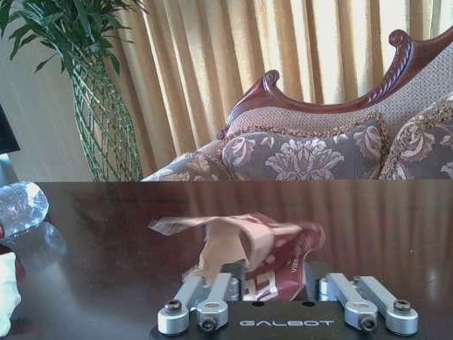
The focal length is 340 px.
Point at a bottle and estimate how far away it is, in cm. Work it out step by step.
Position in the image: (14, 208)
Edge pixels: (1, 188), (18, 231)
Size in the image = √((18 − 1)² + (231 − 188)²) = 46 px
Physical size ≈ 5.8 cm
Depth = focal length × physical size ÷ size in the image = 340 × 5.8 ÷ 46 = 42.9 cm
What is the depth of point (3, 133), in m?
2.01
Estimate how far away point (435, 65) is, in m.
1.32
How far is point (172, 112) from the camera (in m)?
2.54
